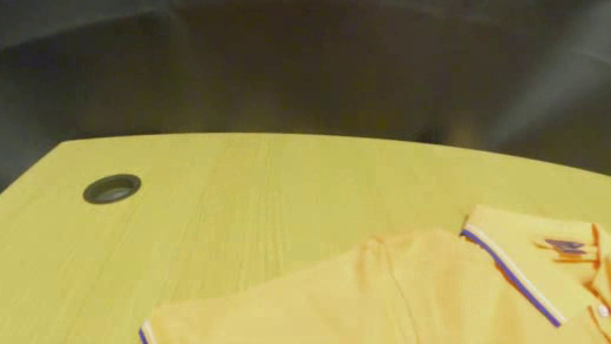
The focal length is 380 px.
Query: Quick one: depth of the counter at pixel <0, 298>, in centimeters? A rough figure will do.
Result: 18 centimeters.
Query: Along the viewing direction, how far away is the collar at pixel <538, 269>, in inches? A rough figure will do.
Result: 9 inches.
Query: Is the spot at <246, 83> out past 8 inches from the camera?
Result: Yes.
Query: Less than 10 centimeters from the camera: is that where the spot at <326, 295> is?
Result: No.
